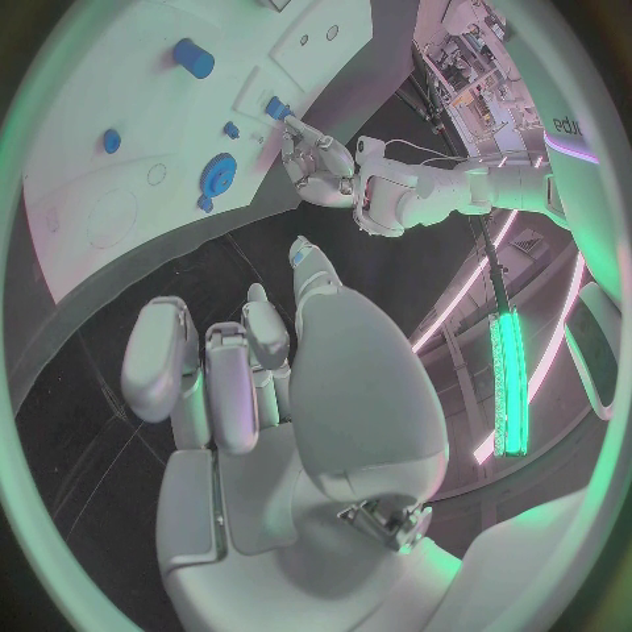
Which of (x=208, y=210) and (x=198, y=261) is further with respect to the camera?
(x=198, y=261)

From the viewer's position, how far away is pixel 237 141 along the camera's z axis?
7.87 inches

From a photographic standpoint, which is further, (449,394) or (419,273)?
(449,394)

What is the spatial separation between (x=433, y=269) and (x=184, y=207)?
116.7 centimetres

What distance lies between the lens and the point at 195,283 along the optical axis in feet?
2.421

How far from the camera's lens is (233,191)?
0.965 ft

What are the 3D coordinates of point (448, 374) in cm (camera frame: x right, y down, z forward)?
(193.7, 66.3, 199.2)

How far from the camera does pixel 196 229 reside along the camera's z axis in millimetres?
283

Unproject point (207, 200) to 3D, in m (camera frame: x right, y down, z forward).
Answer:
(-0.158, -0.142, 0.228)

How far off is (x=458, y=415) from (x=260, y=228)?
2.765 meters

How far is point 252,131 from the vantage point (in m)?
0.205

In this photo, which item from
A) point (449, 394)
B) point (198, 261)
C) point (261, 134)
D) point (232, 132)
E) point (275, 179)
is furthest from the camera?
point (449, 394)

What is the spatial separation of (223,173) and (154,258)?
0.522 feet

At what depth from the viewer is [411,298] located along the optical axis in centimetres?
97.8

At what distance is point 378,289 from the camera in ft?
3.162

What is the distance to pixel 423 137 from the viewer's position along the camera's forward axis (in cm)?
48.7

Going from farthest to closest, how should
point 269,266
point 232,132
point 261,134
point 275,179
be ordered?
point 269,266
point 275,179
point 261,134
point 232,132

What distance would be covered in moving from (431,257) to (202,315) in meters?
1.251

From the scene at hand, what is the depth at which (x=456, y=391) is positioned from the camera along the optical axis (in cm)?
182.0

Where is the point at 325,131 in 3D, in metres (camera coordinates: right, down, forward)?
(0.043, -0.388, 0.371)

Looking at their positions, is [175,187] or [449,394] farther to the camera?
[449,394]

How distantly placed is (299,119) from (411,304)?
3.325 feet

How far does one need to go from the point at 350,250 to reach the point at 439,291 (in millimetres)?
629
